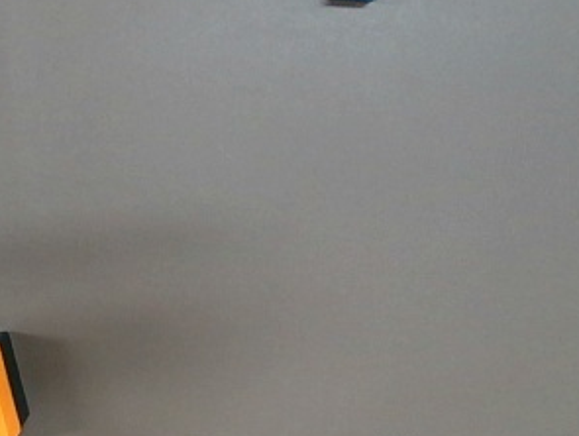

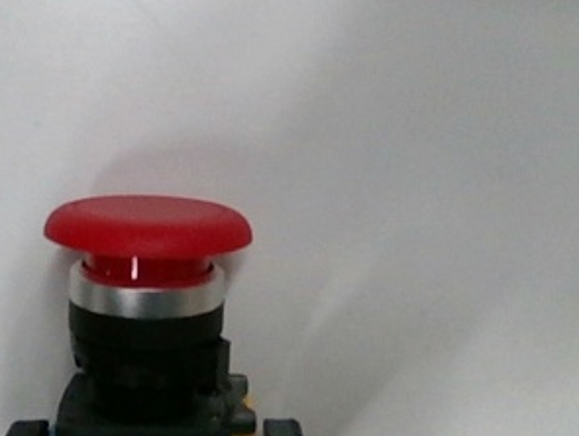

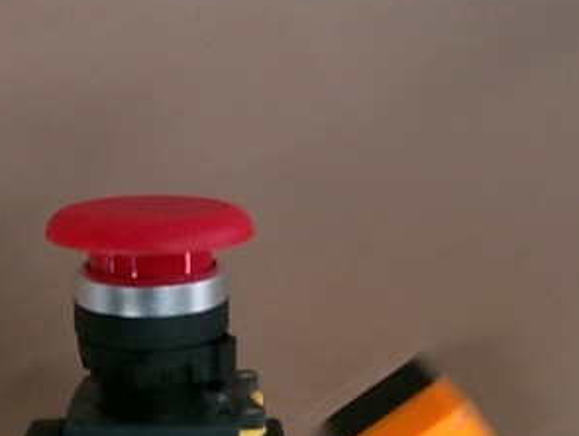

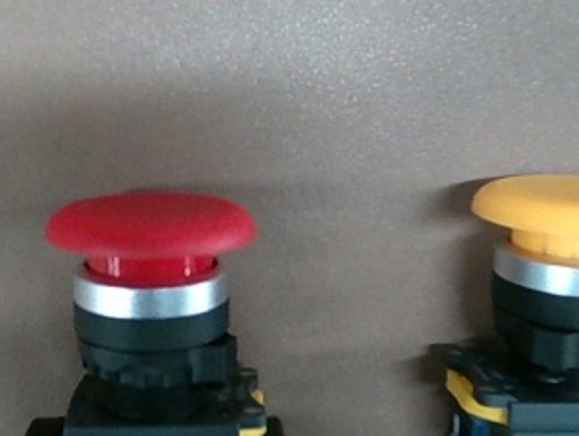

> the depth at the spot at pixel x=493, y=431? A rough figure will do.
0.15 m
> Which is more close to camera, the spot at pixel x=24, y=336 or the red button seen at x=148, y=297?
the red button seen at x=148, y=297
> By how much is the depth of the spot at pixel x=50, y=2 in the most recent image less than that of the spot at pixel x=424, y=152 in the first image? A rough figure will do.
0.48 m
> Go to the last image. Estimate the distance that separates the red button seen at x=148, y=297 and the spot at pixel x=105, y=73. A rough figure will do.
0.05 m
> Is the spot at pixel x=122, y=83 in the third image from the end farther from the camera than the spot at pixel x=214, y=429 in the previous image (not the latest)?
yes
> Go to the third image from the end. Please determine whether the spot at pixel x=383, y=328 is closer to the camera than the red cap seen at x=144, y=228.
no
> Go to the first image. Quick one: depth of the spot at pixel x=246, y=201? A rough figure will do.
0.62 m
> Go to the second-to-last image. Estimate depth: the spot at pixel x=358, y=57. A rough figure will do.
0.42 m
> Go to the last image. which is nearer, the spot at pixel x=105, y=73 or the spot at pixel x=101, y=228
the spot at pixel x=101, y=228
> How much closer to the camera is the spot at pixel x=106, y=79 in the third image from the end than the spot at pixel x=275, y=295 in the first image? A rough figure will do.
0.48 m
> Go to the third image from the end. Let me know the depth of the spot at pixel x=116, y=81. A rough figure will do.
0.16 m
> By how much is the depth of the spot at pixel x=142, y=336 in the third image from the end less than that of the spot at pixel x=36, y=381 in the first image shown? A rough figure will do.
0.49 m
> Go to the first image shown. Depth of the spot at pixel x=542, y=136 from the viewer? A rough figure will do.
0.63 m
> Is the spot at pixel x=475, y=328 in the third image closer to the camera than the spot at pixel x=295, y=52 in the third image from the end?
no
